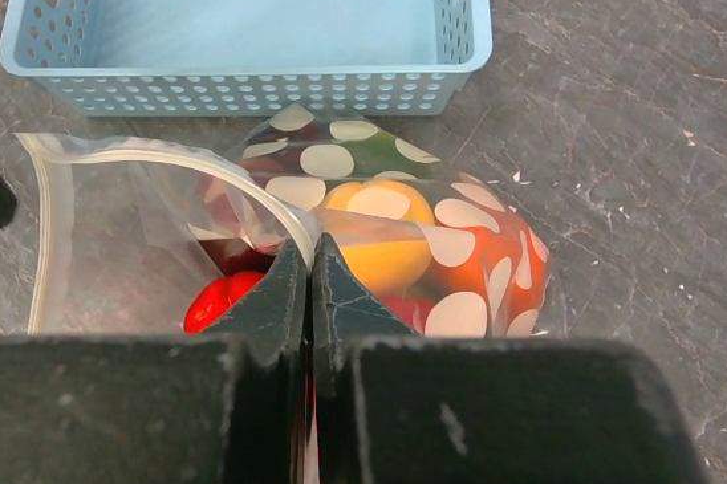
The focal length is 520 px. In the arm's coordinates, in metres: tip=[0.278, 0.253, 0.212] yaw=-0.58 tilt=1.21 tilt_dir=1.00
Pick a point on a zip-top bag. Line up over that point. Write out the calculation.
Zip-top bag: at (330, 159)
Spot straight below the gripper: (310, 239)
Error right in the image ≈ 0.006 m
Error up in the image ≈ 0.066 m
Image right, in the arm's axes = (cos(yaw), sin(yaw)) = (cos(-0.58), sin(-0.58)) = (0.836, -0.548)
Image up, in the arm's axes = (-sin(yaw), cos(yaw)) = (0.548, 0.836)
Move = error right × image right + error up × image up = 0.006 × (0.836, -0.548) + 0.066 × (0.548, 0.836) = (0.041, 0.052) m
New position = tip + move = (0.278, 0.253) + (0.041, 0.052) = (0.319, 0.305) m
Distance to move = √(0.041² + 0.052²) = 0.066 m
Already lined up (within 0.02 m)? 0.066 ≥ 0.02, so no
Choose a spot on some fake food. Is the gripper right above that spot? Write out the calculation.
Fake food: at (377, 239)
Spot straight below the gripper: (310, 239)
Error right in the image ≈ 0.025 m
Error up in the image ≈ 0.014 m
Image right, in the arm's axes = (cos(yaw), sin(yaw)) = (cos(-0.58), sin(-0.58)) = (0.836, -0.548)
Image up, in the arm's axes = (-sin(yaw), cos(yaw)) = (0.548, 0.836)
Move = error right × image right + error up × image up = 0.025 × (0.836, -0.548) + 0.014 × (0.548, 0.836) = (0.029, -0.002) m
New position = tip + move = (0.278, 0.253) + (0.029, -0.002) = (0.307, 0.251) m
Distance to move = √(0.029² + (-0.002)²) = 0.029 m
Lined up (within 0.02 m)? 0.029 ≥ 0.02, so no
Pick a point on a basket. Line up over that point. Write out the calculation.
Basket: at (251, 86)
Spot straight below the gripper: (310, 239)
Error right in the image ≈ -0.044 m
Error up in the image ≈ 0.131 m
Image right, in the arm's axes = (cos(yaw), sin(yaw)) = (cos(-0.58), sin(-0.58)) = (0.836, -0.548)
Image up, in the arm's axes = (-sin(yaw), cos(yaw)) = (0.548, 0.836)
Move = error right × image right + error up × image up = -0.044 × (0.836, -0.548) + 0.131 × (0.548, 0.836) = (0.035, 0.134) m
New position = tip + move = (0.278, 0.253) + (0.035, 0.134) = (0.313, 0.387) m
Distance to move = √(0.035² + 0.134²) = 0.138 m
Already lined up (within 0.02 m)? 0.138 ≥ 0.02, so no
